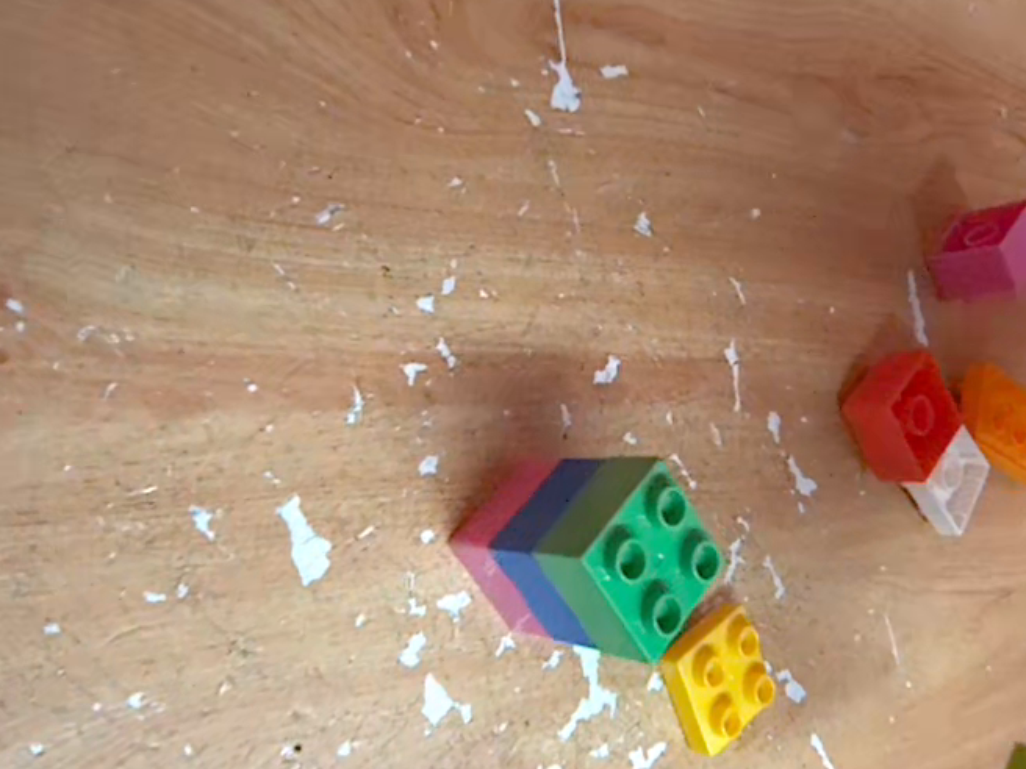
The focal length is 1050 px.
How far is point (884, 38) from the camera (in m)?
0.393
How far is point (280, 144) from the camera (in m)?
0.250
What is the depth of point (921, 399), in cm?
36.2
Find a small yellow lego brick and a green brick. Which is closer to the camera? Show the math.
Small yellow lego brick: pixel (723, 685), depth: about 31.2 cm
Green brick: pixel (629, 554), depth: about 23.4 cm
Comparison: 23.4 < 31.2
Answer: green brick
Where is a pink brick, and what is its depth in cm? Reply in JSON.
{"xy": [995, 249], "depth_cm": 38.1}
